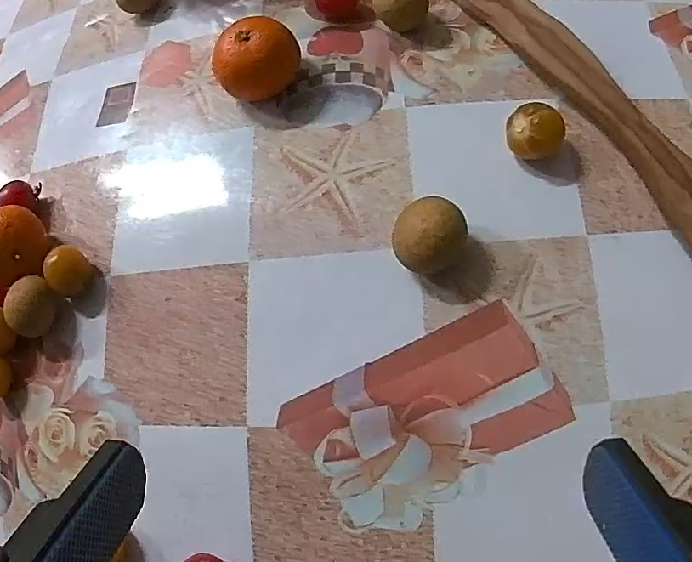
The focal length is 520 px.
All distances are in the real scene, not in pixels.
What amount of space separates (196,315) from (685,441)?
195mm

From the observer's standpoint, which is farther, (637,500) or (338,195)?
(338,195)

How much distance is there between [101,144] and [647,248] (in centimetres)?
25.3

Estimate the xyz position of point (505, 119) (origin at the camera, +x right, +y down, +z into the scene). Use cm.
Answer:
(6.6, -6.8, 20.5)

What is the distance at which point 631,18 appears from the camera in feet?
0.69

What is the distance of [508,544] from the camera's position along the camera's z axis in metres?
0.16

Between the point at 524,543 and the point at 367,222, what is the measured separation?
13.3 centimetres

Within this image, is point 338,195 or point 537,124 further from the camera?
point 338,195

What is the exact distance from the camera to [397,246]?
0.18 meters

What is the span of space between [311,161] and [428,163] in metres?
0.05

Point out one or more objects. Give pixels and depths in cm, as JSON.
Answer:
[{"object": "yellow tomato", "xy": [535, 131], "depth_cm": 18.2}, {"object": "long wooden stick", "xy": [597, 99], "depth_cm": 18.8}, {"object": "longan", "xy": [428, 233], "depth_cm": 17.3}, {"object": "orange", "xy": [10, 241], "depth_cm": 19.6}]

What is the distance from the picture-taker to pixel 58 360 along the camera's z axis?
0.681 ft

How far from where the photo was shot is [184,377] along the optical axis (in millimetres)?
195

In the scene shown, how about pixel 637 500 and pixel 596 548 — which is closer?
pixel 637 500

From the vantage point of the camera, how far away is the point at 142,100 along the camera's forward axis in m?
0.24

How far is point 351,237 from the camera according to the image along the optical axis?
0.20 metres

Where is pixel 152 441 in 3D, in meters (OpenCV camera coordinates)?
(-0.077, 0.063, 0.190)

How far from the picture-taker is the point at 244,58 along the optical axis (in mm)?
200
